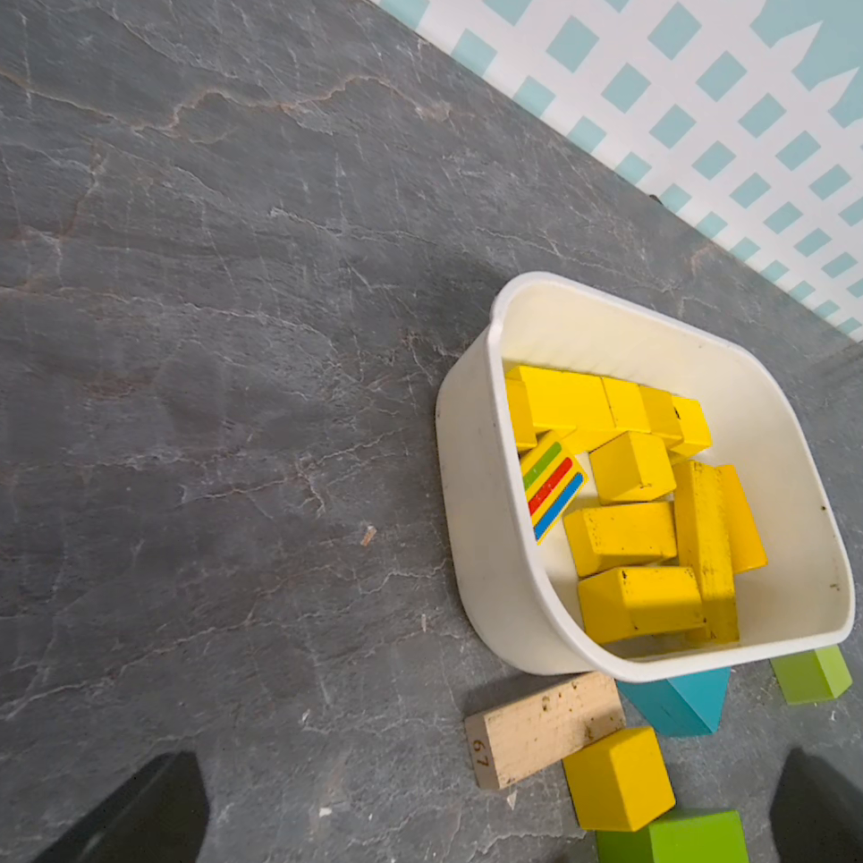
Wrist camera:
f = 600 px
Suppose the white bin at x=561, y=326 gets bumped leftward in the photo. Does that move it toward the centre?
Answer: yes
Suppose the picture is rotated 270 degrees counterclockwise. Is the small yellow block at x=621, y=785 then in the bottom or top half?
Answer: bottom
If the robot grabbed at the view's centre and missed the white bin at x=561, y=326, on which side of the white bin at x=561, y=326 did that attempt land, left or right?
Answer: left
